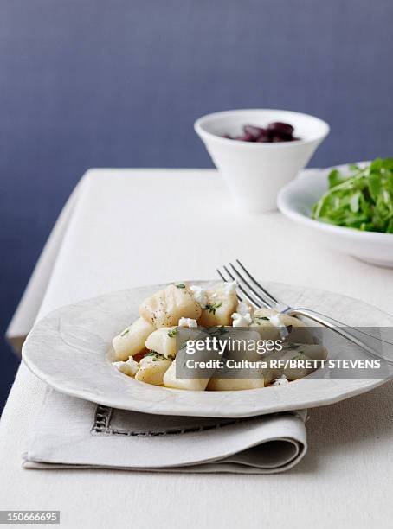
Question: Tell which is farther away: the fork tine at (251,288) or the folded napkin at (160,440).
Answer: the fork tine

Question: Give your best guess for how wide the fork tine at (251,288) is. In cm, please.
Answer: around 0.3 cm

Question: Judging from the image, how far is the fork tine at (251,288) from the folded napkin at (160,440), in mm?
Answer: around 215 mm

